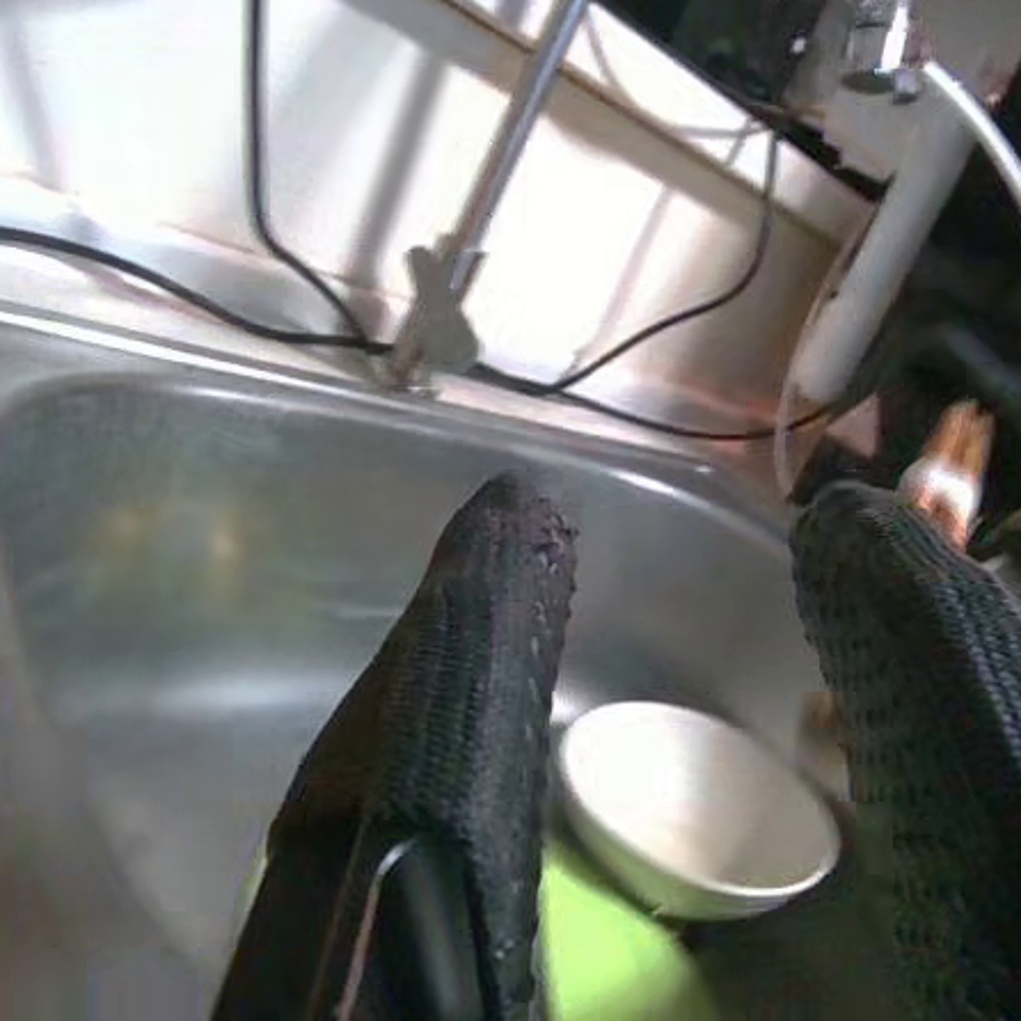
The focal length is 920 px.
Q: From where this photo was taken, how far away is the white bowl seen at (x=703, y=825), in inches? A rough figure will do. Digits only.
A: 22
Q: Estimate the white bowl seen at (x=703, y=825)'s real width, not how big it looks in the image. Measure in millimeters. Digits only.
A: 154
